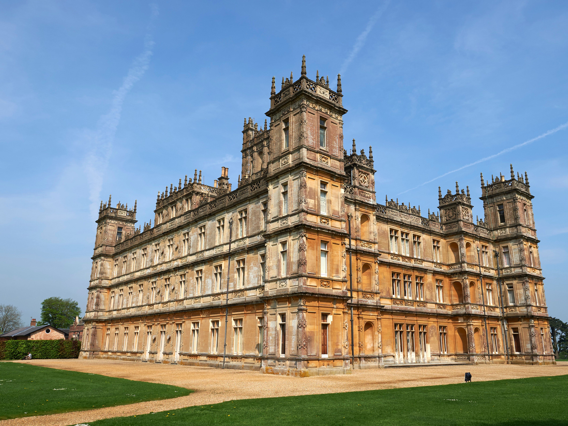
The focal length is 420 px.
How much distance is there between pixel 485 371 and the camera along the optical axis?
2717cm

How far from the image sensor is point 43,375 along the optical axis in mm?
23868

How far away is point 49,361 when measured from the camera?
41730mm

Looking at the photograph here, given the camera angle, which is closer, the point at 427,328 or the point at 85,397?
the point at 85,397

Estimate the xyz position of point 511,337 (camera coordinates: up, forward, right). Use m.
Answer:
(-12.65, 41.63, 23.07)

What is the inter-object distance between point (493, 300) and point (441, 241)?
8.48m

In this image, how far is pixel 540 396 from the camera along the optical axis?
47.3ft

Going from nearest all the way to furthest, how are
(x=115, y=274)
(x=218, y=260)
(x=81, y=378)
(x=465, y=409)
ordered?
1. (x=465, y=409)
2. (x=81, y=378)
3. (x=218, y=260)
4. (x=115, y=274)

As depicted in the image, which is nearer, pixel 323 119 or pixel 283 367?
pixel 283 367

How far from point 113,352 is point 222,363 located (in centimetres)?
2273

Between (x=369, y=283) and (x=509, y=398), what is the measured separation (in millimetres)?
18323

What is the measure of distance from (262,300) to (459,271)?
71.7 ft

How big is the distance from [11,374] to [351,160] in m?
26.5

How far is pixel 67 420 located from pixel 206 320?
23.0 m

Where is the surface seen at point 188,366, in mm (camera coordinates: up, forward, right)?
(-11885, 32569, -7384)

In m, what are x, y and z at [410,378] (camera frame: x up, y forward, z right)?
(-8.65, 21.60, 6.61)

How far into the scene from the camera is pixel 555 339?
75.1 meters

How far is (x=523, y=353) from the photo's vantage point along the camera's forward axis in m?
40.3

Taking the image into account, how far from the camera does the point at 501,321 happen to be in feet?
137

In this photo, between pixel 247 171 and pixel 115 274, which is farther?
pixel 115 274

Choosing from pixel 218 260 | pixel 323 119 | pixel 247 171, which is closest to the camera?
pixel 323 119

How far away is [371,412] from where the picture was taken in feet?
36.6

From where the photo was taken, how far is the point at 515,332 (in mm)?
41553
